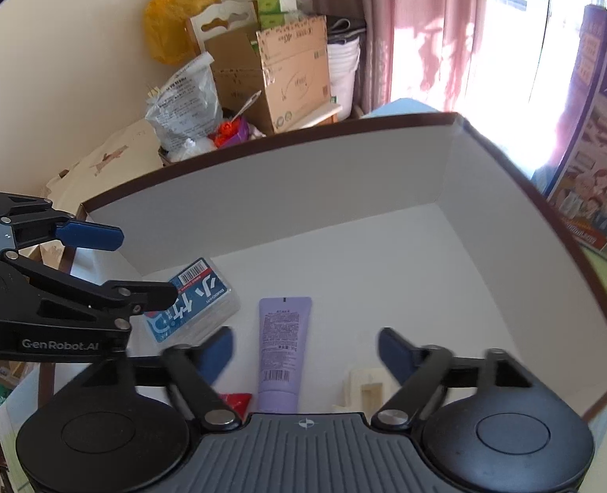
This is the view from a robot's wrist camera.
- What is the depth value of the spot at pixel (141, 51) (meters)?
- 1.031 meters
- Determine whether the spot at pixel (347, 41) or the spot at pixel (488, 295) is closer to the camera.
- The spot at pixel (488, 295)
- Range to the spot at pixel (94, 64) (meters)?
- 0.910 meters
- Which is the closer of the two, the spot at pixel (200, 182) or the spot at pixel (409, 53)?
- The spot at pixel (200, 182)
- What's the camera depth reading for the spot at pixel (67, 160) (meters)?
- 1.076 meters
